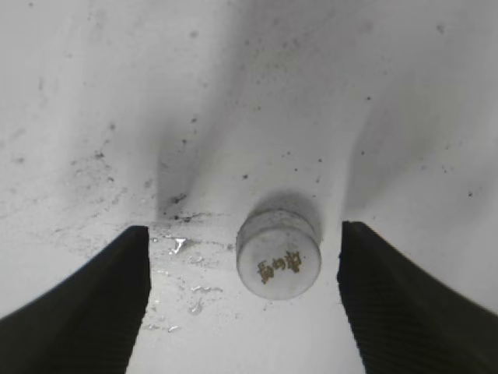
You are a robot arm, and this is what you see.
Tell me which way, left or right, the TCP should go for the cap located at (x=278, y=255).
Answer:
I'd say right.
